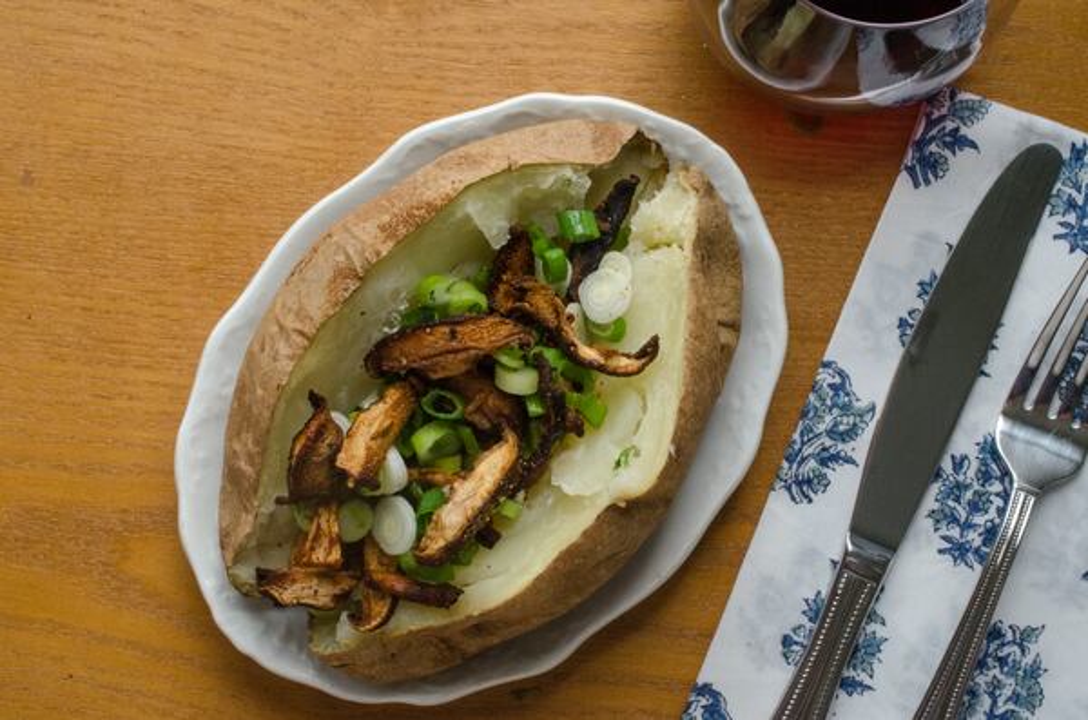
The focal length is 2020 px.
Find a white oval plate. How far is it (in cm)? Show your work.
Position in the image: (642, 568)
Opposite edges: (207, 601), (762, 225)
Size in pixels = √((762 − 207)² + (601 − 225)²) = 670 px
Real size ≈ 18.2 cm
Depth = focal length × real size / size in pixels = 2020 × 18.2 / 670 = 54.9 cm
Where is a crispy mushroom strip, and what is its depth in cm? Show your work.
Position in the image: (445, 345)
Opposite edges: (367, 361), (530, 330)
Size in pixels = √((530 − 367)² + (361 − 330)²) = 166 px
Real size ≈ 4.2 cm
Depth = focal length × real size / size in pixels = 2020 × 4.2 / 166 = 51.1 cm
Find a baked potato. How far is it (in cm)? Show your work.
Position in the image: (481, 392)
Opposite edges: (301, 604), (677, 164)
Size in pixels = √((677 − 301)² + (604 − 164)²) = 579 px
Real size ≈ 14.8 cm
Depth = focal length × real size / size in pixels = 2020 × 14.8 / 579 = 51.6 cm
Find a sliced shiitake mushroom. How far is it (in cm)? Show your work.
Position in the image: (552, 312)
Opposite edges: (494, 265), (637, 374)
Size in pixels = √((637 − 494)² + (374 − 265)²) = 180 px
Real size ≈ 4.6 cm
Depth = focal length × real size / size in pixels = 2020 × 4.6 / 180 = 51.6 cm
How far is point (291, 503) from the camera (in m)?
0.51
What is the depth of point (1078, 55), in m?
0.56
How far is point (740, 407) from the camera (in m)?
0.56
